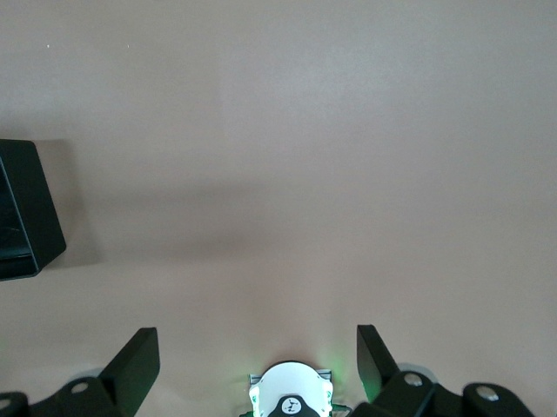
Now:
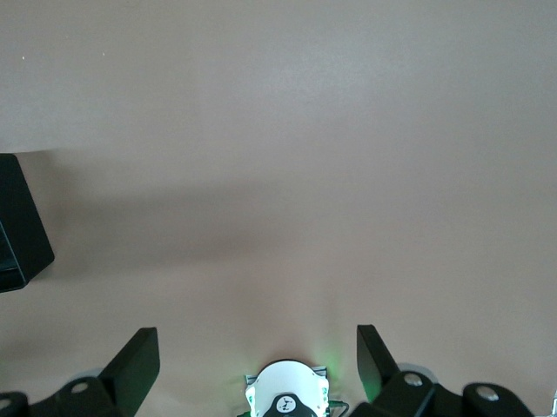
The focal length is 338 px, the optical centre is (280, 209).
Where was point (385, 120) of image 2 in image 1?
[405, 126]
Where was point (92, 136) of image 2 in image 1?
[111, 128]
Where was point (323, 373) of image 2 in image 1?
[327, 377]
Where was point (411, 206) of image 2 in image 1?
[425, 213]
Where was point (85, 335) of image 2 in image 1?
[92, 327]
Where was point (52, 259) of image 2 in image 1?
[64, 248]
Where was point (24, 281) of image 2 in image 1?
[37, 269]
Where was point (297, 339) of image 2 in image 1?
[303, 341]
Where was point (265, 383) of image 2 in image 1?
[269, 383]
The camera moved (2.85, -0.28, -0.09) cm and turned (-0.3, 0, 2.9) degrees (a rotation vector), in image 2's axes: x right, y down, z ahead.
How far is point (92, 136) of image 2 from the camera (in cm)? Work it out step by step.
Same point in image 1: (111, 128)
Lens distortion: small
Corrected for the turn = (111, 128) rotated by (0.3, 0, -2.9) degrees = (107, 135)
Shift in x = 107 - 92 = 15 px
Pixels from centre = 107 - 280 = -173 px
Depth = (focal length · move right - pixels from centre · move ahead) / shift = (338 · 2.85 - (-173) · (-0.09)) / 15 = (963.3 - 15.57) / 15 = 947.73 / 15 = 63.2 cm
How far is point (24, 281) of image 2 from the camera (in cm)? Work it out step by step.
Same point in image 1: (37, 269)
Lens distortion: small
Corrected for the turn = (37, 269) rotated by (0.3, 0, -2.9) degrees = (41, 279)
Shift in x = 41 - 24 = 17 px
Pixels from centre = 41 - 280 = -239 px
Depth = (focal length · move right - pixels from centre · move ahead) / shift = (338 · 2.85 - (-239) · (-0.09)) / 17 = (963.3 - 21.51) / 17 = 941.79 / 17 = 55.4 cm
